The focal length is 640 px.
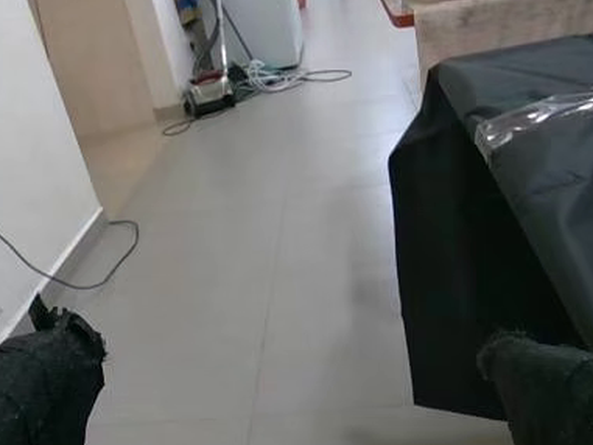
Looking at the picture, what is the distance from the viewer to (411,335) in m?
0.896

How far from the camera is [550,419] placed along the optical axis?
3.37 inches

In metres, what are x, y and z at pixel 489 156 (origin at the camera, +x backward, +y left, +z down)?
(-0.458, -0.134, -0.045)

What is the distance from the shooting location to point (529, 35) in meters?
0.944

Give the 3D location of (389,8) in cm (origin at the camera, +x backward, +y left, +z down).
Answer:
(-101.2, -14.2, -32.5)

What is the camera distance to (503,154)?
0.441 m

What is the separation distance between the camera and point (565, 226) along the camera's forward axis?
1.114 feet

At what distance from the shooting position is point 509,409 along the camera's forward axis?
99mm

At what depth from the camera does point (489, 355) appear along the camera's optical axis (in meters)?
0.109

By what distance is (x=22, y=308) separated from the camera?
4.769ft

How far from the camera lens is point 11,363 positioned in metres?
0.078

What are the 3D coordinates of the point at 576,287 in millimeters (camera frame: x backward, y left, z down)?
(-298, -128, 30)
